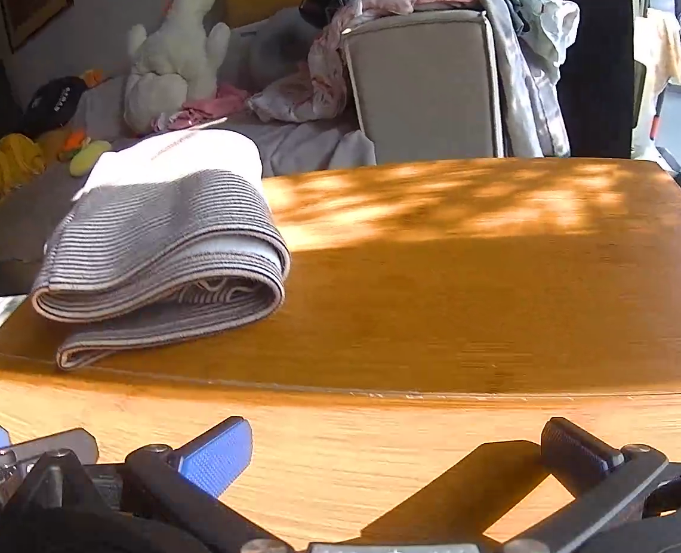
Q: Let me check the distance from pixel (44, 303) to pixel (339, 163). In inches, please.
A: 24.6
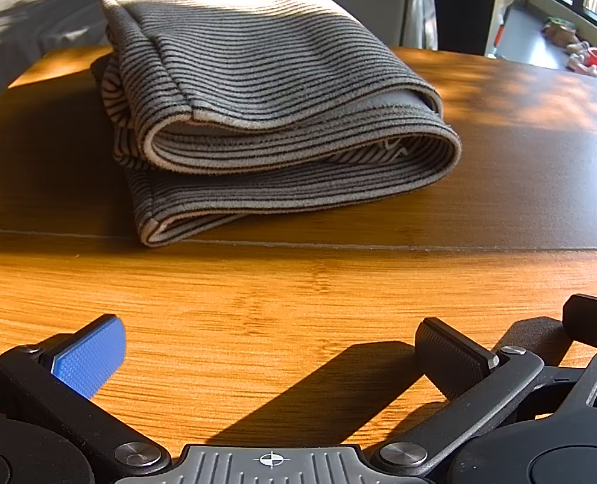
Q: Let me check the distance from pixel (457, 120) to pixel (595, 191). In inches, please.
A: 4.2
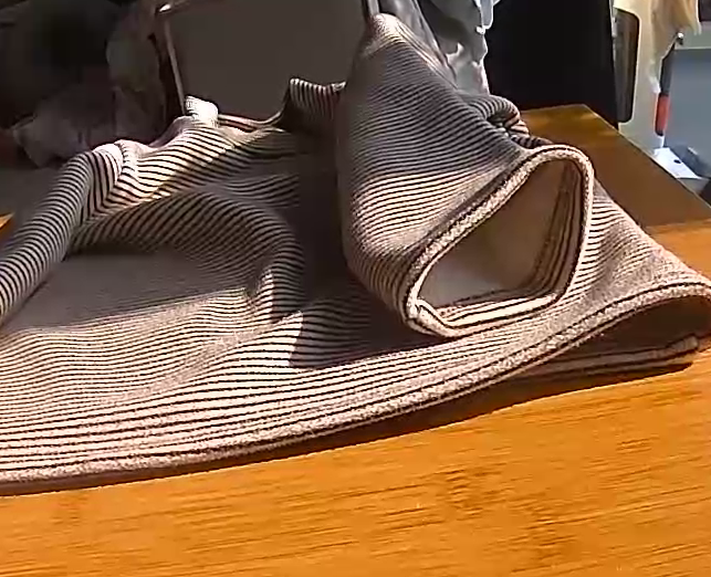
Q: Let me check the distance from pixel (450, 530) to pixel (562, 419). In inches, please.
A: 2.1
